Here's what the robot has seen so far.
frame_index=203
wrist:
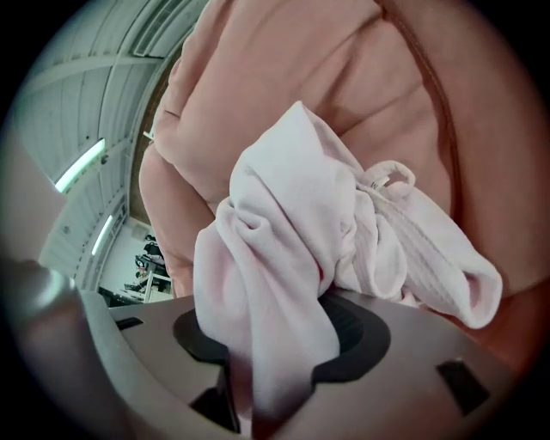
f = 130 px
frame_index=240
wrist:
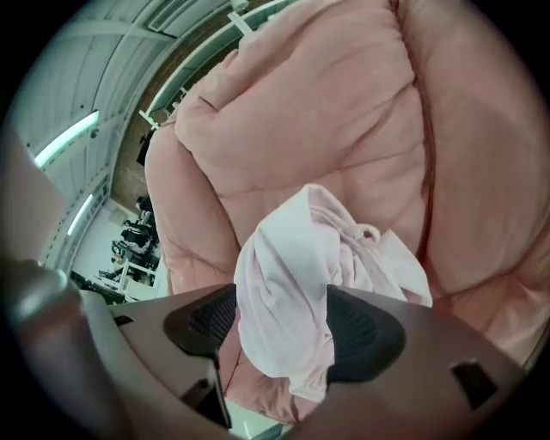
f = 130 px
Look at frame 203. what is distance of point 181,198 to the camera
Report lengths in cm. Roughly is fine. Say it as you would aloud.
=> Twenty-four centimetres
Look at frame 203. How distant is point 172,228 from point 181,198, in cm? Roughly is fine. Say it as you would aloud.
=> Seven centimetres
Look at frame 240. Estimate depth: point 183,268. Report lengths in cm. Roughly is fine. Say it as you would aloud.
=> Twenty-seven centimetres
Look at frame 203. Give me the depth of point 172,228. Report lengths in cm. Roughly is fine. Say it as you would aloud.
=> Twenty-five centimetres
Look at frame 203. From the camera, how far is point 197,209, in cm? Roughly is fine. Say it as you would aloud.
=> Twenty-six centimetres
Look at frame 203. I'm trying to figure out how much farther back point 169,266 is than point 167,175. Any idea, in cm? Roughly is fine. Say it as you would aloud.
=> Five centimetres
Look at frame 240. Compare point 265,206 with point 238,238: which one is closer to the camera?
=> Point 265,206
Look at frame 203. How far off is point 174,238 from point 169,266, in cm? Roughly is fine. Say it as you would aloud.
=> Nine centimetres
